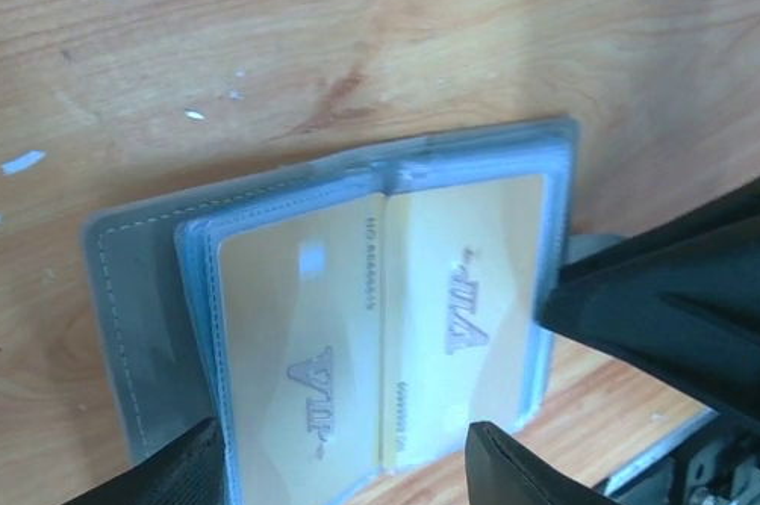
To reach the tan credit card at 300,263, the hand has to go left.
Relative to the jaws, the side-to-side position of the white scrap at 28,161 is 7 centimeters to the left.
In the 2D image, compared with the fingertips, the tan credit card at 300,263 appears higher.
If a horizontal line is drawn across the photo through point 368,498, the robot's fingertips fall above it.
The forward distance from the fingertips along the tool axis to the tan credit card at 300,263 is 3 centimeters.
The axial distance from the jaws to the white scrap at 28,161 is 3 centimeters.
